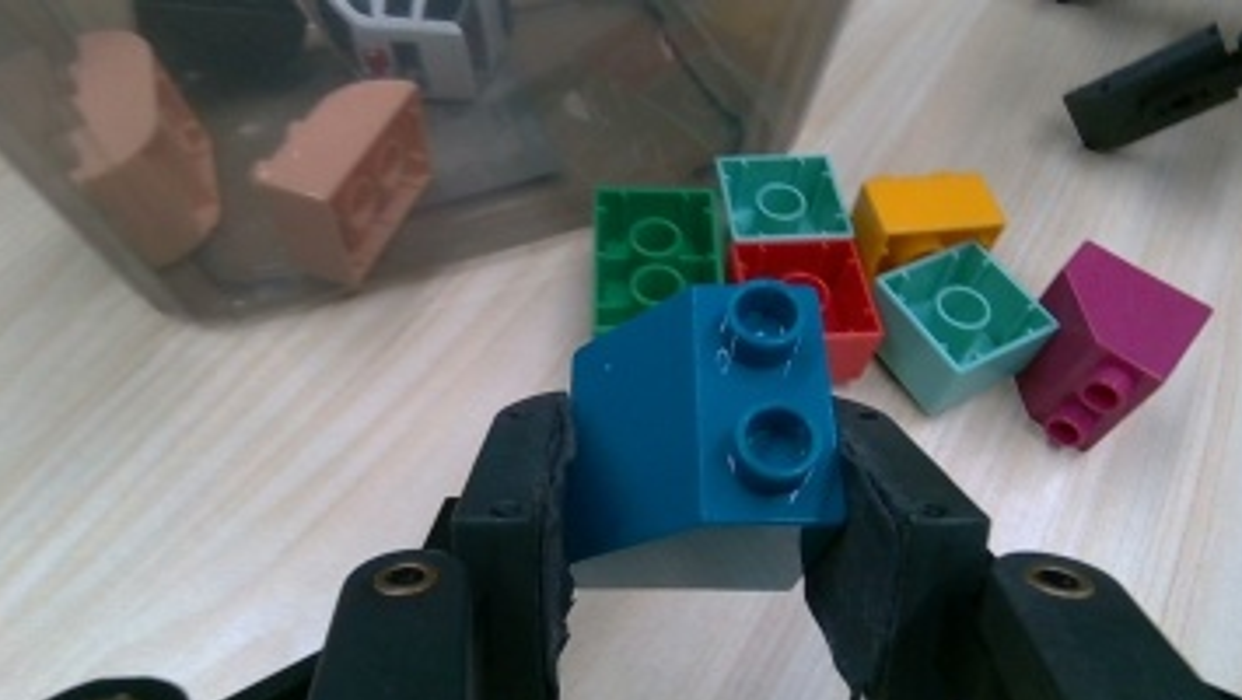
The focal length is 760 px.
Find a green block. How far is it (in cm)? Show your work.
Position in the image: (655, 225)
Edges: (596, 262), (722, 262)
Span in pixels = 722 - 596 = 126 px
Real span ≈ 3.2 cm
Distance = focal length × real span / span in pixels = 760 × 3.2 / 126 = 19.3 cm
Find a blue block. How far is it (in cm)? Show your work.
Position in the image: (970, 327)
Edges: (894, 369), (1007, 275)
Span in pixels = √((1007 - 894)² + (369 - 275)²) = 147 px
Real span ≈ 3.7 cm
Distance = focal length × real span / span in pixels = 760 × 3.7 / 147 = 19.1 cm
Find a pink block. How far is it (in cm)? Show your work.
Position in the image: (1131, 320)
Edges: (1044, 427), (1147, 273)
Span in pixels = √((1147 - 1044)² + (427 - 273)²) = 185 px
Real span ≈ 4.2 cm
Distance = focal length × real span / span in pixels = 760 × 4.2 / 185 = 17.3 cm
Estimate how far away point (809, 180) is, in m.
0.21
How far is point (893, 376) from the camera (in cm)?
19.9
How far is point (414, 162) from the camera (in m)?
0.18
